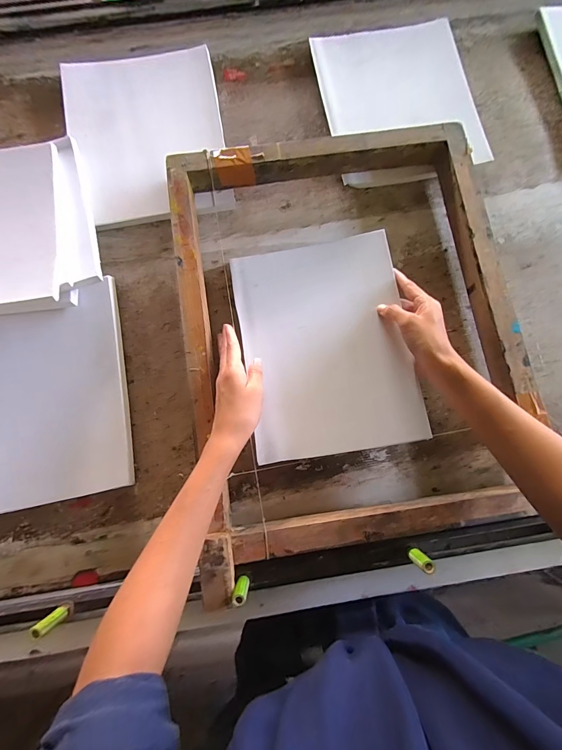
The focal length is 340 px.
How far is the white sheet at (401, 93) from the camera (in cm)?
50.8
